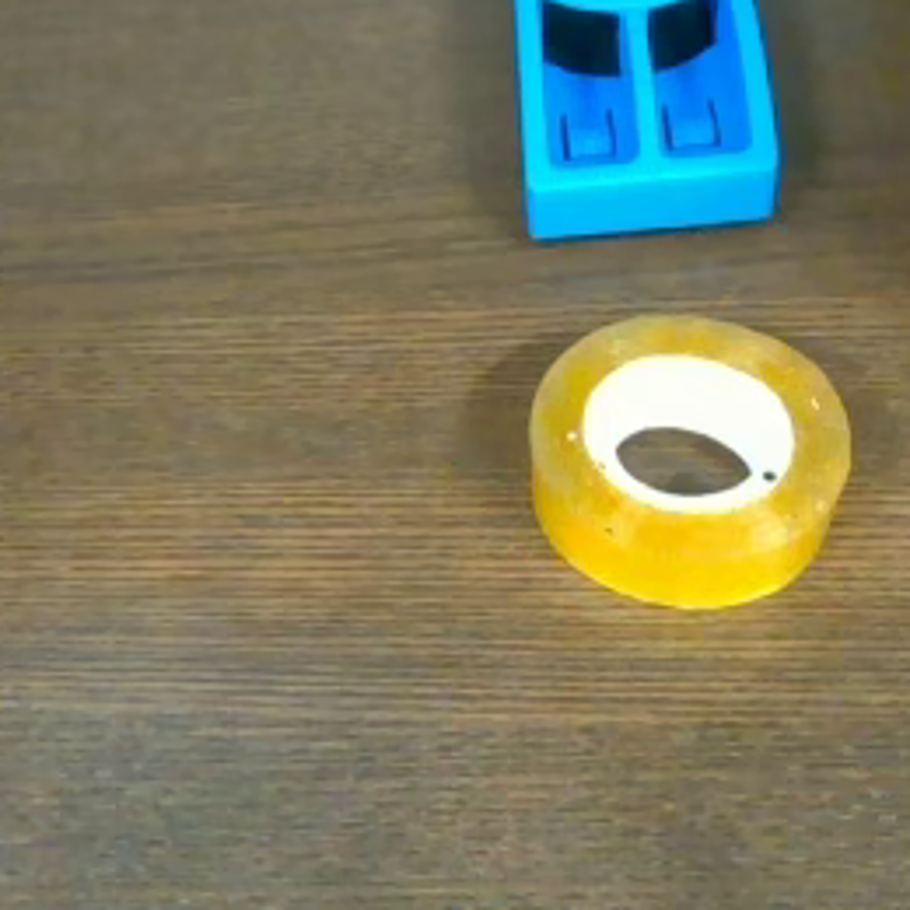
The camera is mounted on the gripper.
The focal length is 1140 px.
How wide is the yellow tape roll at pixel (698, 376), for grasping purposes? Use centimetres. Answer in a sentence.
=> The physical width of the yellow tape roll at pixel (698, 376) comes out to 5.5 centimetres.
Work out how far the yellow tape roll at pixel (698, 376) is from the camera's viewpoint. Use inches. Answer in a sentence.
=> The distance between the lens and the yellow tape roll at pixel (698, 376) is 8.3 inches.
